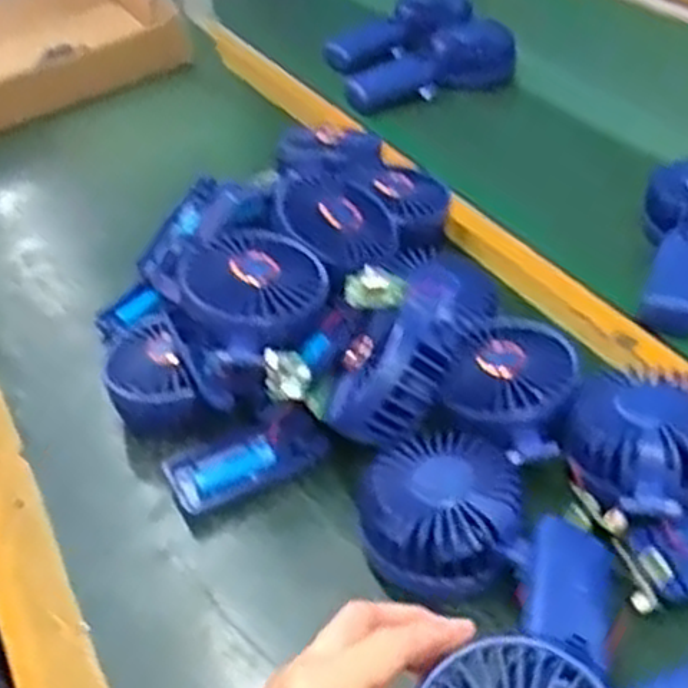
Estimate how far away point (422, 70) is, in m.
1.002
